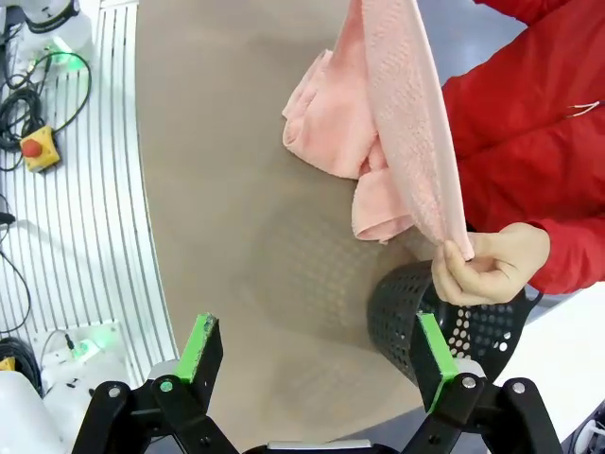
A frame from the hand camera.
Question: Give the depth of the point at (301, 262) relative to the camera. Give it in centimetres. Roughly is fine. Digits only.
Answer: 61

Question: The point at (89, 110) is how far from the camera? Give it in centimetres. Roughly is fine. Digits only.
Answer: 64

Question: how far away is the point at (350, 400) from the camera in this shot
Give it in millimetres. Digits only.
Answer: 623

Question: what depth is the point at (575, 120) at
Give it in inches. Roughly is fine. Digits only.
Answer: 16

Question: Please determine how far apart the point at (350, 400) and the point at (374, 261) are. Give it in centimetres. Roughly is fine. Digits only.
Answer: 28

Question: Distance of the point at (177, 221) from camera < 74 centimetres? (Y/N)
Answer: Y

